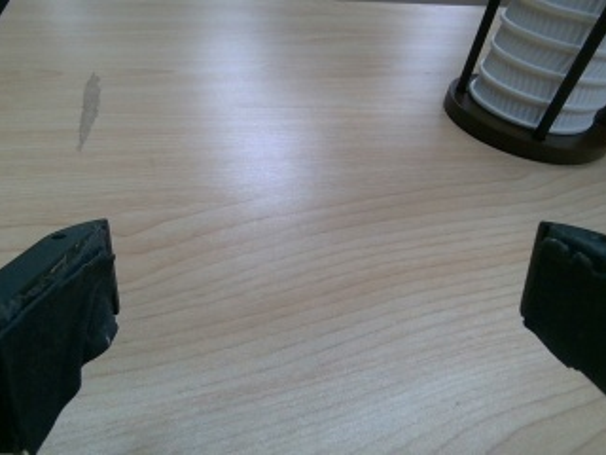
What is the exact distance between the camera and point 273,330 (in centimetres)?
14.2

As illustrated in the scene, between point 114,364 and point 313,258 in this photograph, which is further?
point 313,258

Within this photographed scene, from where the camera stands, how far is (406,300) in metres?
0.162

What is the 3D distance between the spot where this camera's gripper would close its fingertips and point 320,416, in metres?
0.056

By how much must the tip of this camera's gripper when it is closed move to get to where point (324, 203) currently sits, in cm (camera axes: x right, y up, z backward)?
(0.8, 1.3, -8.6)

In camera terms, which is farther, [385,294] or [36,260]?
[385,294]

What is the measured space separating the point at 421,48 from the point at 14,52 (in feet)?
1.100

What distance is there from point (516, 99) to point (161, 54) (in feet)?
0.803

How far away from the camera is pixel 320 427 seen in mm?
121

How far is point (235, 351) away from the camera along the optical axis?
0.135 meters

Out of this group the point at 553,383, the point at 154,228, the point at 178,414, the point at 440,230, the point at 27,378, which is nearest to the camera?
the point at 27,378

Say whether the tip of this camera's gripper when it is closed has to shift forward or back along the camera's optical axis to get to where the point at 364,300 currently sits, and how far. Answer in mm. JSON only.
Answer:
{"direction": "forward", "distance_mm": 47}

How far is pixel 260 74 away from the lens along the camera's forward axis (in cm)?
29.8

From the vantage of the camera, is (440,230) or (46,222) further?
(440,230)

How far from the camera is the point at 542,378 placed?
14.5 centimetres

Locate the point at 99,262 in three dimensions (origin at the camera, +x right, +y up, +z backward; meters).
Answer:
(-0.039, -0.007, -0.077)

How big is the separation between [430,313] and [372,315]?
0.076 ft

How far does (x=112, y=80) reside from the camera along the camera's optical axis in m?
0.261

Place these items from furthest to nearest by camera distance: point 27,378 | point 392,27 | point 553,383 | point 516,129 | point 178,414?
1. point 392,27
2. point 516,129
3. point 553,383
4. point 178,414
5. point 27,378

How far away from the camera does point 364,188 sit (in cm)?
21.2

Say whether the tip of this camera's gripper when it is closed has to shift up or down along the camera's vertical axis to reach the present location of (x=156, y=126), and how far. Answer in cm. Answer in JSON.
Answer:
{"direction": "up", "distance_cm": 5.9}

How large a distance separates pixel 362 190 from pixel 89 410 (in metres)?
0.151

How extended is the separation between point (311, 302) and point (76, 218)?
0.104 m

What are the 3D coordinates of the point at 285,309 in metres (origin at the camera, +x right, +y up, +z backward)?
(-0.007, -0.030, -0.150)

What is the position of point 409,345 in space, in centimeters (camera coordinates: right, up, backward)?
(3.7, -4.2, -14.6)

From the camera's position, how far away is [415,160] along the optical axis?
0.239 metres

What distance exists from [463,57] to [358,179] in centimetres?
24.1
